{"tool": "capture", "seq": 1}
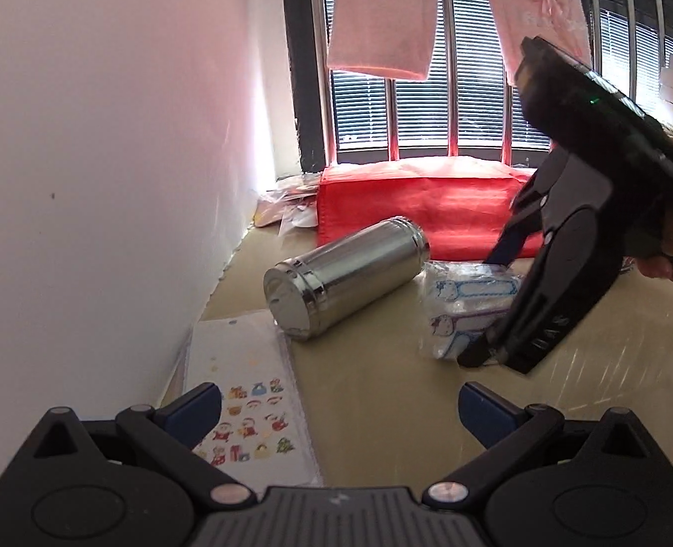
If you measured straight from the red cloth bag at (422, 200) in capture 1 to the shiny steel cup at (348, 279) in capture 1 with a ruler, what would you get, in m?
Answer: roughly 0.250 m
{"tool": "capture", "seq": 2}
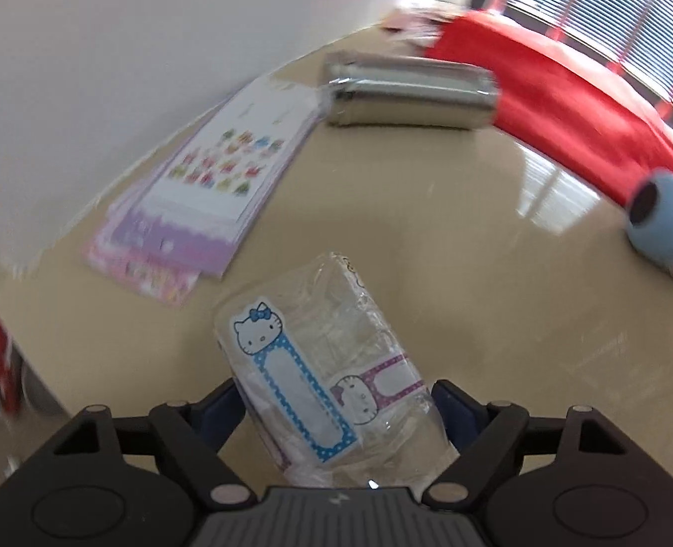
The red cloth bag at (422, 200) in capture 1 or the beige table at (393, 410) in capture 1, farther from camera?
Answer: the red cloth bag
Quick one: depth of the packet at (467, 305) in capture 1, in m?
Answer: roughly 0.218 m
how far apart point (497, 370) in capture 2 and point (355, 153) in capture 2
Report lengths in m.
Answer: roughly 0.182 m
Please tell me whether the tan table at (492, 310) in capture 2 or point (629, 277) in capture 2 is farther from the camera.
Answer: point (629, 277) in capture 2
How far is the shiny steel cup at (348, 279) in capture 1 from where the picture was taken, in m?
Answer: roughly 0.287 m
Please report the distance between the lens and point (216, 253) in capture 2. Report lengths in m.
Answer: roughly 0.208 m
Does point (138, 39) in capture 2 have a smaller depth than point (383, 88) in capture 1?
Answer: yep
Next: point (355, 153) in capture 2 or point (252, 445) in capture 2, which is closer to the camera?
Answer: point (252, 445) in capture 2
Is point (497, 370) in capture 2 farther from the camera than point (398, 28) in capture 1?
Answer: nope
